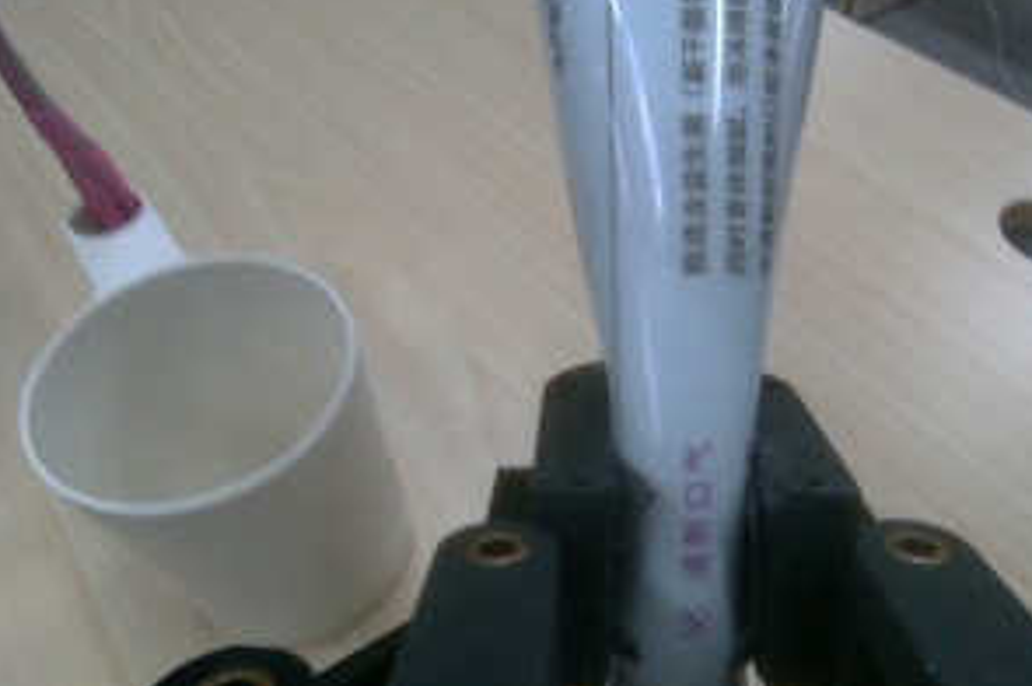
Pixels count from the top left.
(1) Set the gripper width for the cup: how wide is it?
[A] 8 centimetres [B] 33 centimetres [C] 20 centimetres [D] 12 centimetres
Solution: [A]
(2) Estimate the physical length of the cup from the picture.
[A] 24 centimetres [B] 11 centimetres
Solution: [B]
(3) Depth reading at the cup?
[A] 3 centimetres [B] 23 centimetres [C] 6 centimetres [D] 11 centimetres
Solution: [B]
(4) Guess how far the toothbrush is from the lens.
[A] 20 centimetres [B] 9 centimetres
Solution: [A]
